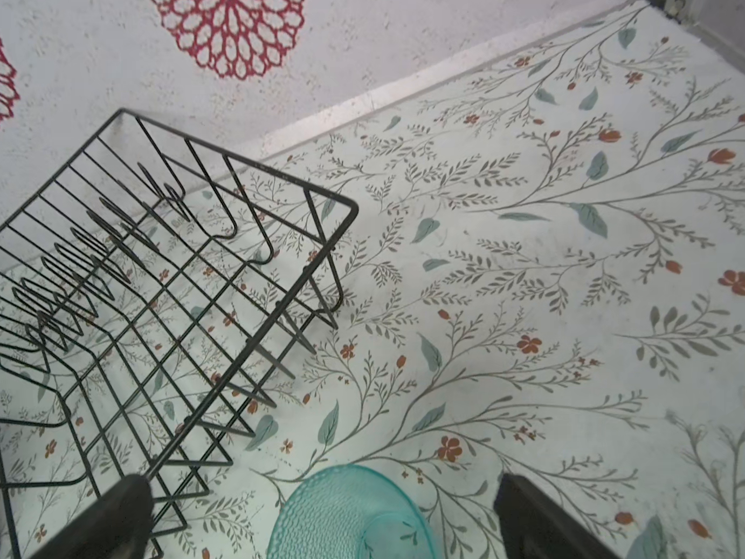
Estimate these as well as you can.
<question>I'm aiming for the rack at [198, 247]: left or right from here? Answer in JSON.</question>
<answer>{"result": "left"}</answer>
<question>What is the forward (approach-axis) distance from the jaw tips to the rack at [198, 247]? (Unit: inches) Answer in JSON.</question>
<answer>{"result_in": 14.9}</answer>
